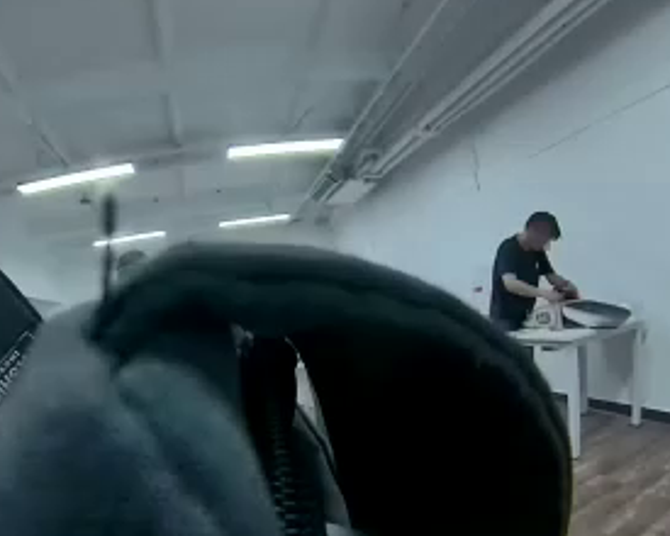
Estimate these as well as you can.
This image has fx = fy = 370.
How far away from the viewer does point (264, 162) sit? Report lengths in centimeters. approx. 561.2 centimeters
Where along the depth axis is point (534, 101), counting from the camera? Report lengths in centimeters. approx. 321.0 centimeters
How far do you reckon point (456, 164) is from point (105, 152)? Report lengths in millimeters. approx. 4371 millimeters
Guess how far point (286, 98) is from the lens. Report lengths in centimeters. approx. 438.4 centimeters
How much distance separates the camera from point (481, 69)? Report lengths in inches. approx. 115.8 inches
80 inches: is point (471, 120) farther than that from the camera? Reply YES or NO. YES
